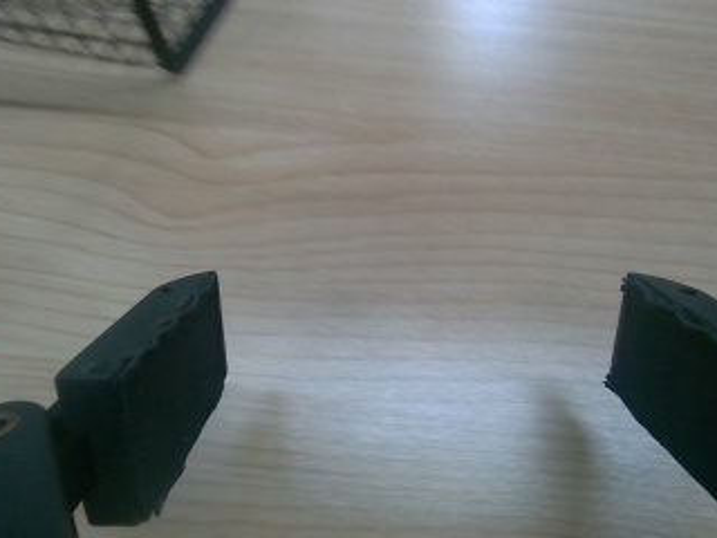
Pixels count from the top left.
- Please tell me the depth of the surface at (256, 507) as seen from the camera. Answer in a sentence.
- The surface at (256, 507) appears at a camera distance of 10.7 cm.
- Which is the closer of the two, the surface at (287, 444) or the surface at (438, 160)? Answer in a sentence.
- Looking at the surface at (287, 444) and the surface at (438, 160), what sits nearer the lens is the surface at (287, 444).
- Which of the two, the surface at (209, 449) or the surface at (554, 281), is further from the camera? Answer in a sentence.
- Looking at the surface at (209, 449) and the surface at (554, 281), the one further back is the surface at (554, 281).
